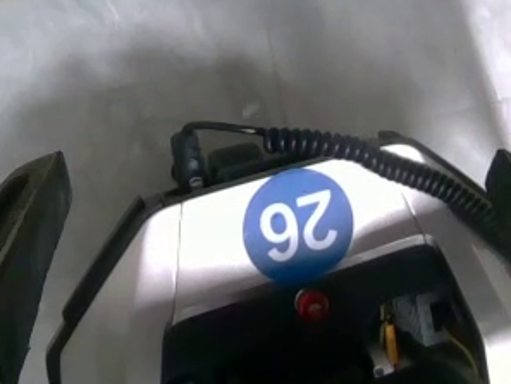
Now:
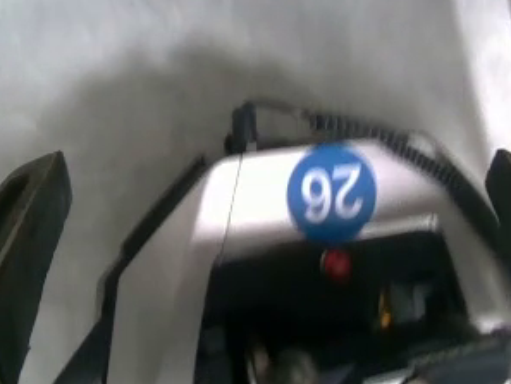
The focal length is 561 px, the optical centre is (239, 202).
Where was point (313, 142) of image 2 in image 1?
[269, 169]
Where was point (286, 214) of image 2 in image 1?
[245, 258]
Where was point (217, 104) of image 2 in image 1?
[175, 106]
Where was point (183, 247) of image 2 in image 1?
[128, 310]
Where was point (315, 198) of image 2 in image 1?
[279, 235]
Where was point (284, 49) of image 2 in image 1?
[246, 30]
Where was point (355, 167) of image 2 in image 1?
[323, 193]
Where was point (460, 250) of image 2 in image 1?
[462, 264]
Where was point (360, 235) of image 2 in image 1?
[339, 265]
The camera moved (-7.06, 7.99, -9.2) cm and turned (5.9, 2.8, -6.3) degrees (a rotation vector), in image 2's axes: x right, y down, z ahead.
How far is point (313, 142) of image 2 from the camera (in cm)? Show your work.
Match in image 1: (269, 169)
Lens distortion: small
Without the rotation = (269, 169) rotated by (-5.9, -2.8, 6.3) degrees = (242, 229)
Disparity in y = 229 - 142 = 87 px
Pixels from centre = 229 - 202 = 27 px
Depth = (focal length * move down - pixels from centre * move ahead) / disparity = (561 * 7.99 - 27 * (-9.2)) / 87 = (4482.39 - (-248.4)) / 87 = 4730.79 / 87 = 54.4 cm
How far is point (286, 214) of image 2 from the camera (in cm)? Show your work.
Match in image 1: (245, 258)
Lens distortion: small
Without the rotation = (245, 258) rotated by (-5.9, -2.8, 6.3) degrees = (208, 316)
Disparity in y = 316 - 214 = 102 px
Pixels from centre = 316 - 202 = 114 px
Depth = (focal length * move down - pixels from centre * move ahead) / disparity = (561 * 7.99 - 114 * (-9.2)) / 102 = (4482.39 - (-1048.8)) / 102 = 5531.19 / 102 = 54.2 cm
